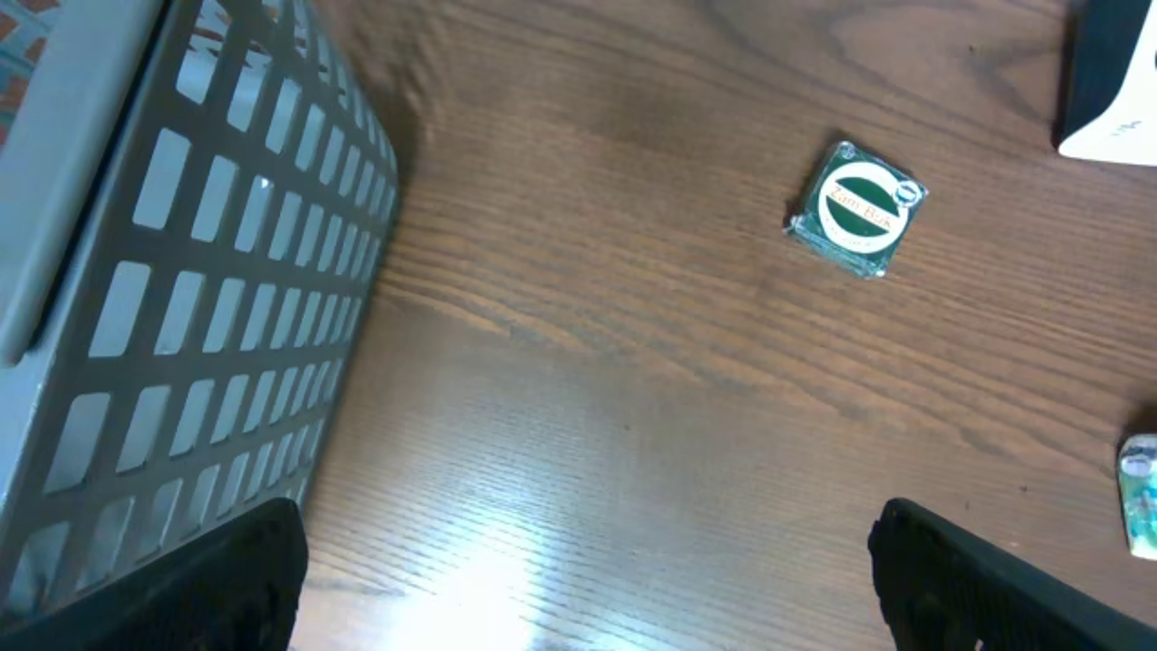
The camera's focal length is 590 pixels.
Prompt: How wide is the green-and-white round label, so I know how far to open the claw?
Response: It's about 57mm across.

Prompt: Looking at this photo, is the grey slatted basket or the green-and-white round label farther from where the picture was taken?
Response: The green-and-white round label, it's more distant.

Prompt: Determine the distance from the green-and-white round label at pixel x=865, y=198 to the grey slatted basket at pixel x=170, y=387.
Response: Approximately 363mm.

